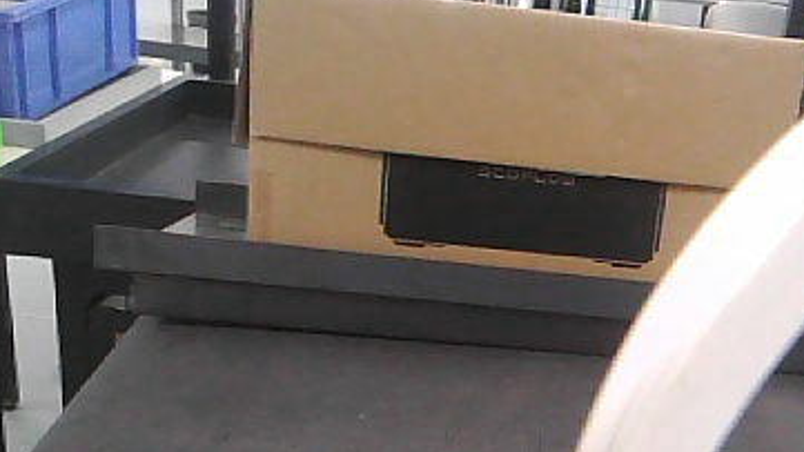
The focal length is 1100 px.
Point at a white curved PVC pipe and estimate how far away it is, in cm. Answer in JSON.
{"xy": [767, 263], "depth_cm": 8.4}
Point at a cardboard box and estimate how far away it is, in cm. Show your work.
Position in the image: (520, 143)
Edge pixels: (501, 265), (530, 11)
Apparent size = sqrt((530 - 501)**2 + (265 - 11)**2) = 256 px
Physical size ~ 20.7 cm
Depth = focal length * physical size / apparent size = 1100 * 20.7 / 256 = 88.9 cm
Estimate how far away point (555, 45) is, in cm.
86.8
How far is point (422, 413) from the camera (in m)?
0.829
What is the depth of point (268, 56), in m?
0.854
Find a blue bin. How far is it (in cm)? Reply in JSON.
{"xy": [3, 16], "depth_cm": 129.3}
